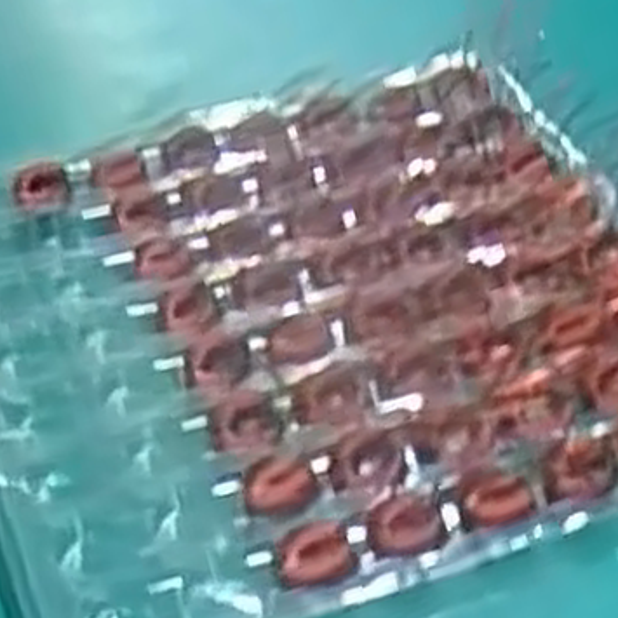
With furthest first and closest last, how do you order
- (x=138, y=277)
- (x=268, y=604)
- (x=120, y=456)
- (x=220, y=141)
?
(x=220, y=141) > (x=138, y=277) > (x=120, y=456) > (x=268, y=604)

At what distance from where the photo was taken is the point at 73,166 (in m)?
0.603

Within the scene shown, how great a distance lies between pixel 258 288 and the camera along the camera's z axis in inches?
21.65

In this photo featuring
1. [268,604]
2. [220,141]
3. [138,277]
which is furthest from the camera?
[220,141]

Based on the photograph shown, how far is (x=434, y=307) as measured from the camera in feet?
1.762

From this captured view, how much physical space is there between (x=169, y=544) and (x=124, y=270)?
0.481 ft

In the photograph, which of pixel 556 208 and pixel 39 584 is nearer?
pixel 39 584

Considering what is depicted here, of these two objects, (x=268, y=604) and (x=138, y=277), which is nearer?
(x=268, y=604)

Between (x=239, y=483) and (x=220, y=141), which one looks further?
(x=220, y=141)

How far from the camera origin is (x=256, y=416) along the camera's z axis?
0.500 meters

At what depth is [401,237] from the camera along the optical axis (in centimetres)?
58.5

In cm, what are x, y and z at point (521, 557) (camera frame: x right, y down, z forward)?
(7.2, 8.4, 45.5)

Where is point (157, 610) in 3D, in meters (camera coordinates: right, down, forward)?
(-0.049, 0.098, 0.442)

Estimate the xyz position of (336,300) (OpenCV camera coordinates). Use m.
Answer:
(0.011, -0.003, 0.545)

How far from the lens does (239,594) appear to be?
446 millimetres

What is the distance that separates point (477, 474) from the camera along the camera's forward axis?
473 mm

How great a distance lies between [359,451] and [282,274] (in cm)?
9.8

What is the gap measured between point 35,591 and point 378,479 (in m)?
0.121

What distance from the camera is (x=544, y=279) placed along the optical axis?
1.789 feet

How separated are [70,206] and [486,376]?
203 millimetres

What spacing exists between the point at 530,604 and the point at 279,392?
12.4 cm

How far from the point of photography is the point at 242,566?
0.450 meters

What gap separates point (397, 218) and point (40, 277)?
0.498 feet
